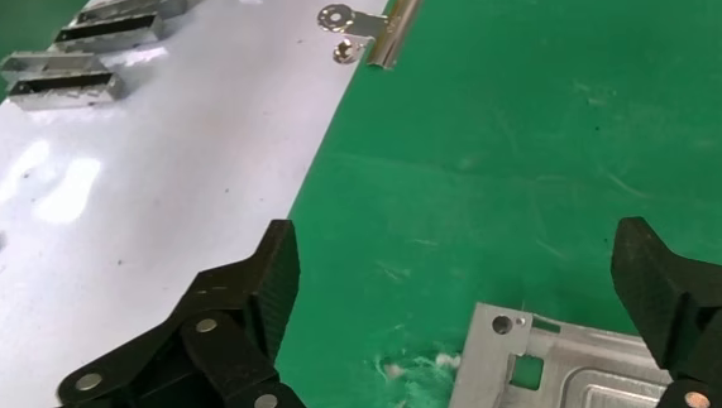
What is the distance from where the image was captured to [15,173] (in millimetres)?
562

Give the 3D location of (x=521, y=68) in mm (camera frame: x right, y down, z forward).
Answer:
(97, -81, 322)

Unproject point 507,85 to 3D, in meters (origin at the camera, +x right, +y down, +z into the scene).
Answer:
(0.087, -0.070, 0.319)

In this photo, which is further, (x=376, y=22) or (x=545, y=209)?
(x=376, y=22)

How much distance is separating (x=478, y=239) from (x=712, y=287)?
0.155m

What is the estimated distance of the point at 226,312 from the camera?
12.1 cm

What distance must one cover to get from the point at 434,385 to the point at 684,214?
0.143 m

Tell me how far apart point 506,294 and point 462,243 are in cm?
3.5

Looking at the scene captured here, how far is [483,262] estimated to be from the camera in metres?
0.261

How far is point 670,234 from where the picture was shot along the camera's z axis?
0.244 meters

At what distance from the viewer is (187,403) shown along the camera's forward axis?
0.110 metres

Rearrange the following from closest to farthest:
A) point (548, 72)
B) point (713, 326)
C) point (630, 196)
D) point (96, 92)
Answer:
point (713, 326) < point (630, 196) < point (548, 72) < point (96, 92)

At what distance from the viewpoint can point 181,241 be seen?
459 millimetres

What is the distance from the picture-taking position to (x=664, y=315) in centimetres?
12.0

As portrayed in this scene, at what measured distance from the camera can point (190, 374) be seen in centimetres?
10.8

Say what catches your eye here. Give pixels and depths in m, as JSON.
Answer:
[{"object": "plate", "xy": [567, 393], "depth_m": 0.217}]

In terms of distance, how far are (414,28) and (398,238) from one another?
16.0cm

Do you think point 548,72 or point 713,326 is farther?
point 548,72
